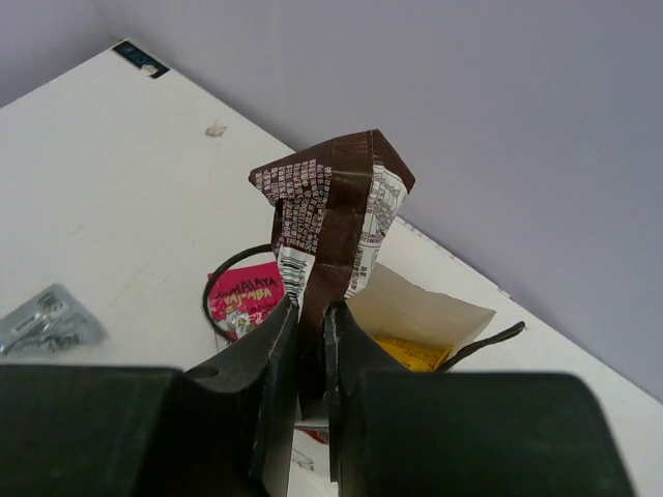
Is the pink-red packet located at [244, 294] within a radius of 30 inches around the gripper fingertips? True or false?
True
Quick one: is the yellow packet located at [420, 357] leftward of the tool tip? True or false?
False
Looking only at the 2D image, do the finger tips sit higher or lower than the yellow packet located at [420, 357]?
In the 2D image, the finger tips appear higher than the yellow packet located at [420, 357].
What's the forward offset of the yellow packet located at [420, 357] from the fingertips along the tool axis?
Still 6.5 centimetres.
